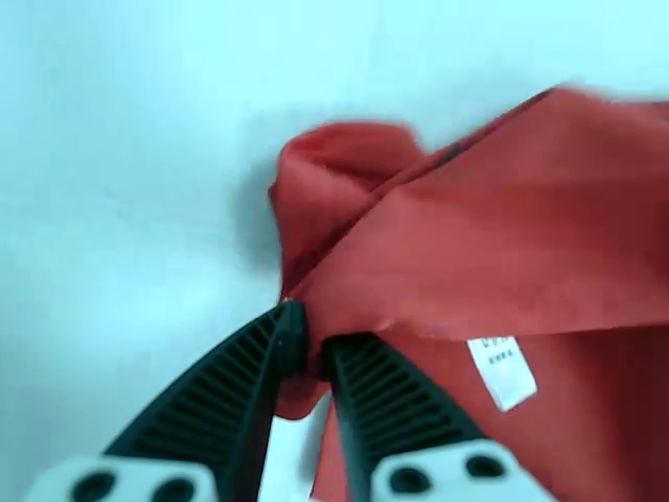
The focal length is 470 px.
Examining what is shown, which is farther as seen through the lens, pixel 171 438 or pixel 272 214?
pixel 272 214

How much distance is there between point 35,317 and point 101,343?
0.028m

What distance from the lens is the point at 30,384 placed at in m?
0.191

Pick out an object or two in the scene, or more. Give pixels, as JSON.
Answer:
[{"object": "small white tag", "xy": [504, 368]}]

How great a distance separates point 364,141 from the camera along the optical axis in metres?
0.153

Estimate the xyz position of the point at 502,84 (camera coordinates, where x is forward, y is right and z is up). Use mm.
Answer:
(157, 56, 56)

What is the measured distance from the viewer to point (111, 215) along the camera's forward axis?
6.94 inches

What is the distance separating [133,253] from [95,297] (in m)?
0.024

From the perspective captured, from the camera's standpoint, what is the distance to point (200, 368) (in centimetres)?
10.2

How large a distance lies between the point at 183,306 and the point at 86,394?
0.056 m

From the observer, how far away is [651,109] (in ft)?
0.507

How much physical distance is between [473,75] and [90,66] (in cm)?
13.3

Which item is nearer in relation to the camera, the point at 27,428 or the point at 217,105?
the point at 217,105

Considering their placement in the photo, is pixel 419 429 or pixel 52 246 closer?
pixel 419 429

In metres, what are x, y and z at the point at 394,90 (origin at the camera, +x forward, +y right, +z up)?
(0.160, 0.020, 0.055)

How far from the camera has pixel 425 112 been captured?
16.1 centimetres

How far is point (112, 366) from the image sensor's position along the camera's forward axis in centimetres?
18.7

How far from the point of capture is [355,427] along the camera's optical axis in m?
0.090
